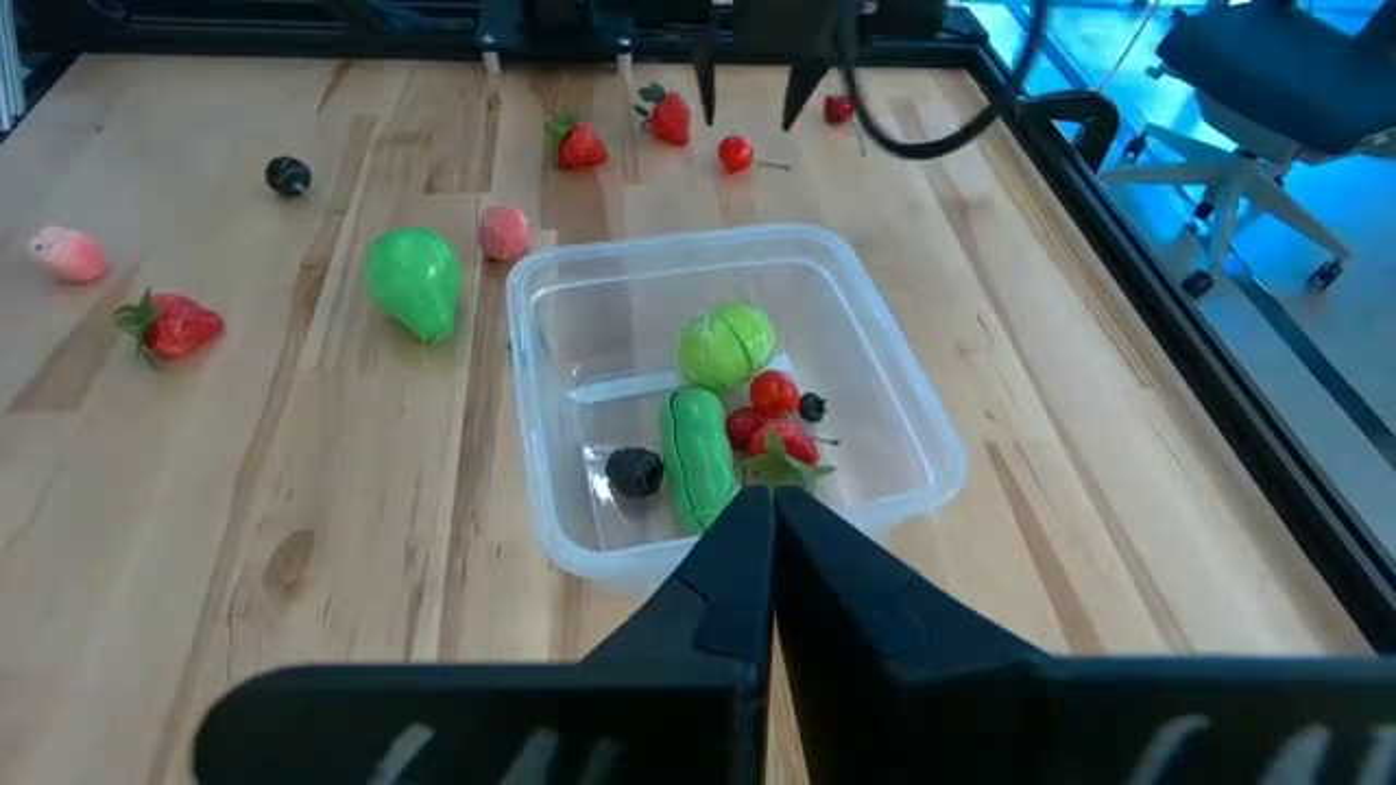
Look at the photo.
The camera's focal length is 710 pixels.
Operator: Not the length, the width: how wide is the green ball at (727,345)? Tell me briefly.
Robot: I'd put it at 5.4 centimetres.
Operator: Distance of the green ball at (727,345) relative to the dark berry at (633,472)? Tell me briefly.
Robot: approx 8.1 centimetres
